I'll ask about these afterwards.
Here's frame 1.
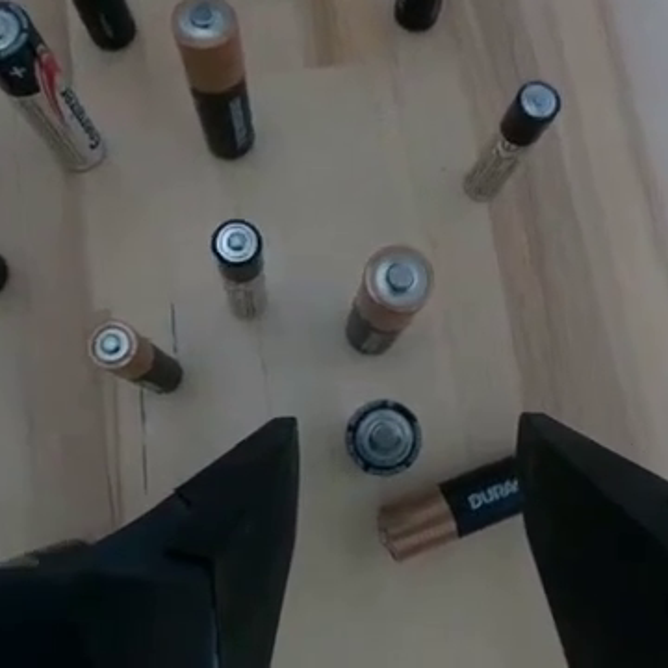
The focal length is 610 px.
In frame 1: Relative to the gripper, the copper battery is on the left.
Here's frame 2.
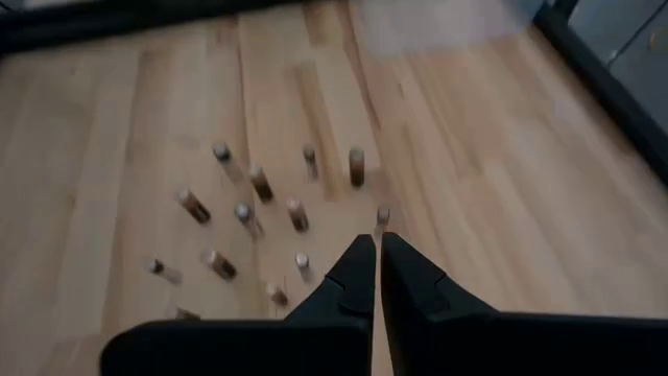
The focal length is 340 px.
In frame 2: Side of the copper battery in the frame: left.
